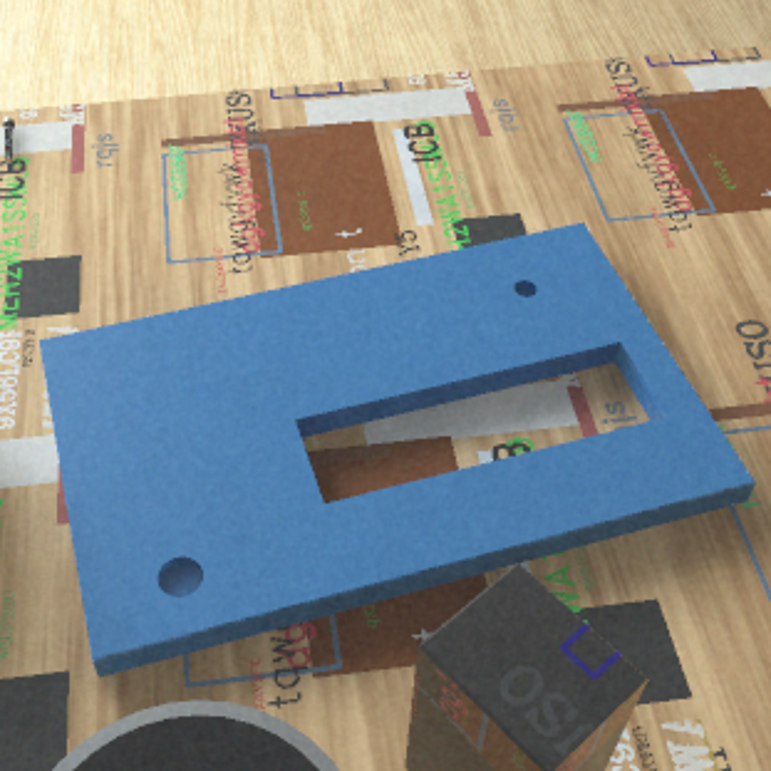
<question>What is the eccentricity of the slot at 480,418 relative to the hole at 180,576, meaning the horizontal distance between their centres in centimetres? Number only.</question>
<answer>10.5</answer>
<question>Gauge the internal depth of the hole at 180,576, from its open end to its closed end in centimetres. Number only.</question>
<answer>0.3</answer>
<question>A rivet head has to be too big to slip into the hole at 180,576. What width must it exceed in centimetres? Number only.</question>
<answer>1.3</answer>
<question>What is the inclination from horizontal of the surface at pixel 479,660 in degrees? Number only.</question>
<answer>0</answer>
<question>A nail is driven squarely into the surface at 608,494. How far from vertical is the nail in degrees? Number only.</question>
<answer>0</answer>
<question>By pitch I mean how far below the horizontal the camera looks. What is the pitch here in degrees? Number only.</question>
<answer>50</answer>
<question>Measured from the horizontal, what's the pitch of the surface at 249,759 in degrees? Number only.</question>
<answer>83</answer>
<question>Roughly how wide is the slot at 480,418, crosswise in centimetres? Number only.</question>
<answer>3.3</answer>
